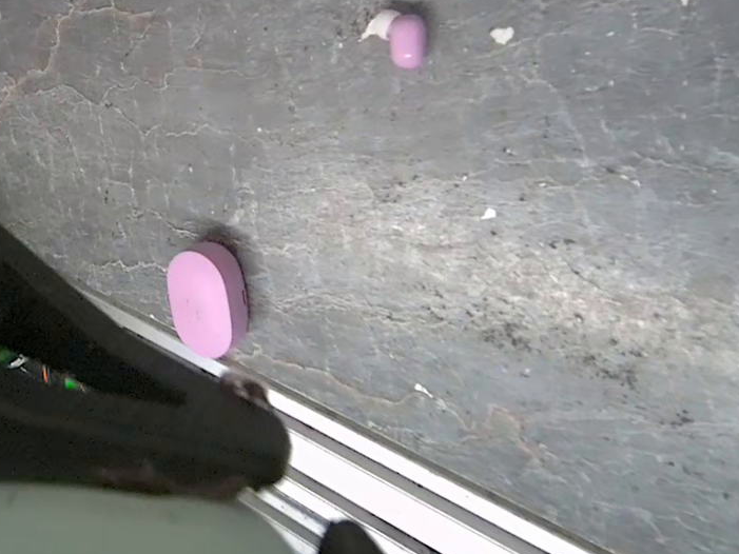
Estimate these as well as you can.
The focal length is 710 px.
Now find how far pixel (577, 127) is from pixel (393, 201). Report lengths in cm. -> Roughly 8.1 cm.
Give the depth of pixel (139, 209) relative to the camera. Report lengths in cm. -> Depth: 42.6 cm.
Please report the distance between the lens and pixel (660, 442). Report lengths in cm. -> Roughly 35.7 cm from the viewpoint.
